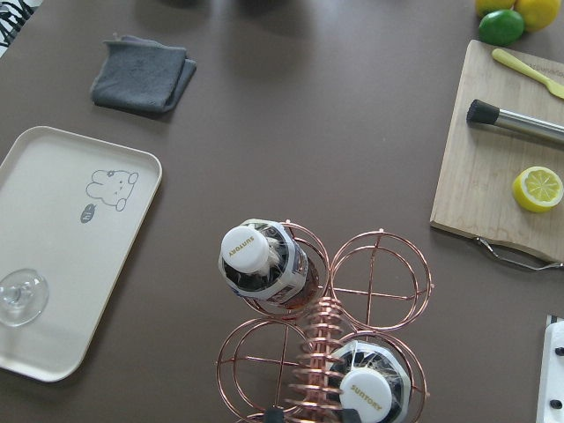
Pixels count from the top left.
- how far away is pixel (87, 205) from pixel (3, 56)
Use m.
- 0.314 m
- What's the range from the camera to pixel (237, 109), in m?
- 0.624 m
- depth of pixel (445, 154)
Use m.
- 0.588 m
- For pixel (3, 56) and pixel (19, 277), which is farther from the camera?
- Pixel (3, 56)
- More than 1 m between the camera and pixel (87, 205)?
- No
